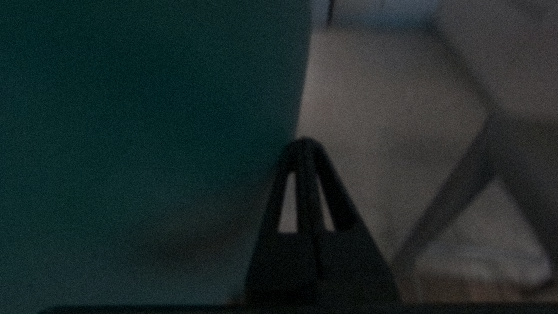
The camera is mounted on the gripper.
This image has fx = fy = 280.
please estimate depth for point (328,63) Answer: approx. 5.4ft
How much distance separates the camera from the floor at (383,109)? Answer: approx. 4.5ft
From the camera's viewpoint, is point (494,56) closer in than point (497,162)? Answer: no
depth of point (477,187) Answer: approx. 1.5ft
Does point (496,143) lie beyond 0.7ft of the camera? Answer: yes
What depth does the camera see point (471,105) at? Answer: approx. 4.6ft
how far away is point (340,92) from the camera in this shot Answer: approx. 4.8ft
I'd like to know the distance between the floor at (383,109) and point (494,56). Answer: approx. 1.8ft
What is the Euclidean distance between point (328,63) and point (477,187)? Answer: approx. 4.4ft
